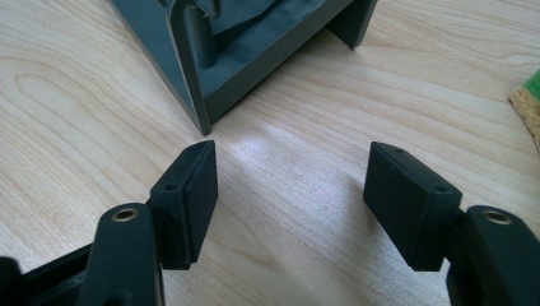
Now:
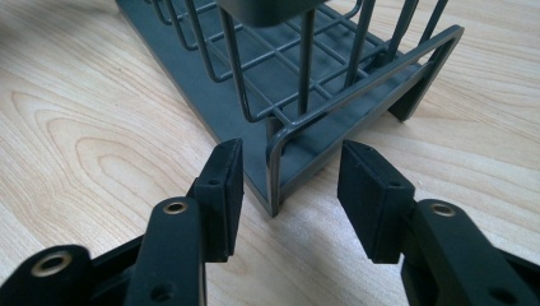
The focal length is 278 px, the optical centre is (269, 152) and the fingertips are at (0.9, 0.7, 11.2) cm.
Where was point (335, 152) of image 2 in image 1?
[270, 65]
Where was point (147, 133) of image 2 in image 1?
[75, 54]
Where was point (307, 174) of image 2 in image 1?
[236, 84]
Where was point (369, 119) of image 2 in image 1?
[307, 24]
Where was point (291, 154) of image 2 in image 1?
[222, 65]
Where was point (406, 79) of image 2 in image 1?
out of view
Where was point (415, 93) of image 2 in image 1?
[362, 15]
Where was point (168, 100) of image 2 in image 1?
[104, 22]
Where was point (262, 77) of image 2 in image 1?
out of view
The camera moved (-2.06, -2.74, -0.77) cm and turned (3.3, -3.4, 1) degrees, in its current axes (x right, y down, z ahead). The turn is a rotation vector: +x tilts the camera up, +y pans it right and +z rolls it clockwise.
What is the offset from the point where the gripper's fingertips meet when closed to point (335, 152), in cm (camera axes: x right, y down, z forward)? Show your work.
In image 1: (270, 65)
Lens distortion: small
With the camera's turn undone = (270, 65) rotated by (-3.3, 3.4, -1) degrees = (285, 82)
Parallax in y = 82 - 152 = -70 px
Pixels from centre = 82 - 152 = -70 px
Depth = (focal length * move down - pixels from centre * move ahead) / parallax = (278 * (-2.74) - (-70) * (-0.77)) / (-70) = (-761.72 - 53.9) / (-70) = -815.62 / (-70) = 11.7 cm
Right of the camera = (x - centre x) * depth / focal length = (335 - 269) * 11.7 / 278 = 2.8 cm
Down from the camera = (y - centre y) * depth / focal length = (152 - 152) * 11.7 / 278 = 0.0 cm
Offset = (right, down, depth) - fingertips = (2.8, 0.0, 11.7) - (0.9, 0.7, 11.2) = (1.9, -0.7, 0.5) cm
Between the fingers? maybe
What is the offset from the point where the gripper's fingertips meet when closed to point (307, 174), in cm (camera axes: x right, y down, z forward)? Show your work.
In image 1: (236, 84)
Lens distortion: small
With the camera's turn undone = (236, 84) rotated by (-3.3, 3.4, -1) degrees = (252, 102)
Parallax in y = 102 - 174 = -72 px
Pixels from centre = 102 - 152 = -50 px
Depth = (focal length * move down - pixels from centre * move ahead) / parallax = (278 * (-2.74) - (-50) * (-0.77)) / (-72) = (-761.72 - 38.5) / (-72) = -800.22 / (-72) = 11.1 cm
Right of the camera = (x - centre x) * depth / focal length = (307 - 269) * 11.1 / 278 = 1.5 cm
Down from the camera = (y - centre y) * depth / focal length = (174 - 152) * 11.1 / 278 = 0.9 cm
Offset = (right, down, depth) - fingertips = (1.5, 0.9, 11.1) - (0.9, 0.7, 11.2) = (0.6, 0.2, -0.1) cm
Between the fingers? yes
